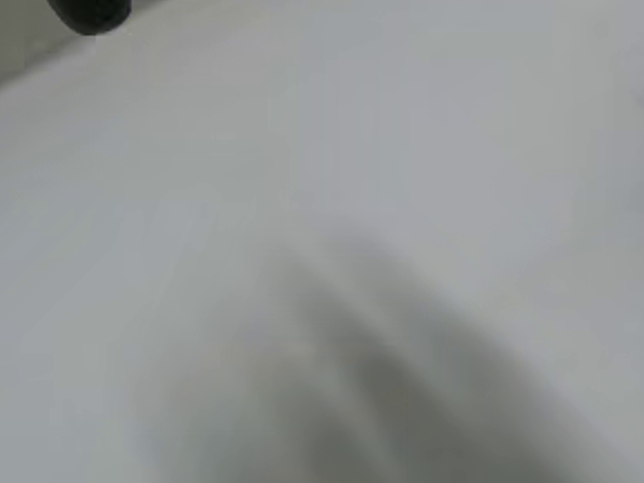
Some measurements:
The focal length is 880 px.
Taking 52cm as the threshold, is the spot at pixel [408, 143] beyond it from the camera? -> no
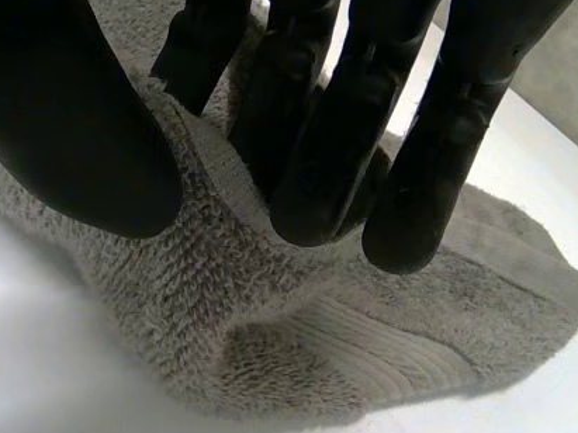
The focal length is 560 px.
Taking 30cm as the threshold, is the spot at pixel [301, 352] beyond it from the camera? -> no
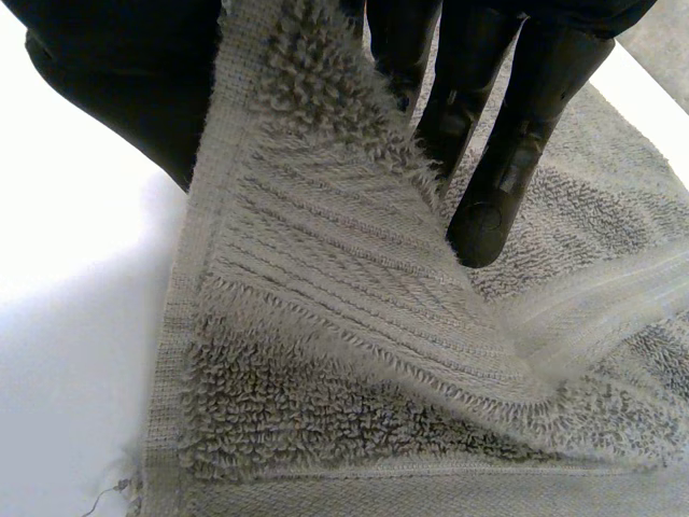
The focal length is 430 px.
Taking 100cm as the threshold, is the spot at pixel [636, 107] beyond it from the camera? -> no
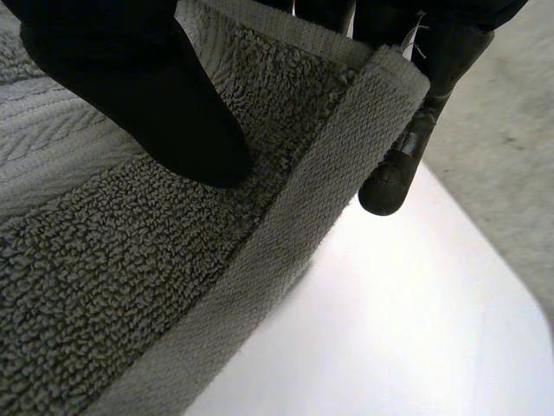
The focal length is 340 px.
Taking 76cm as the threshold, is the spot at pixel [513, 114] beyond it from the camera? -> no
